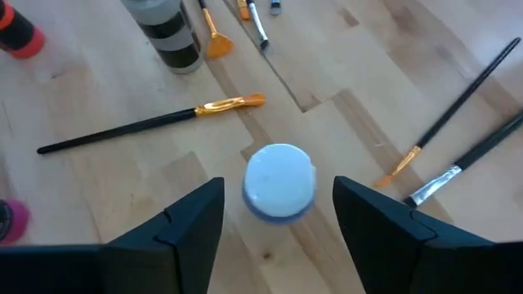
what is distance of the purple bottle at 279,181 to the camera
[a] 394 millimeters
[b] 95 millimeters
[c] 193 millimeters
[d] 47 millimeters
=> [b]
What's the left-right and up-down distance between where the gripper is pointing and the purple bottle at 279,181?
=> 4 millimeters left, 10 millimeters up.
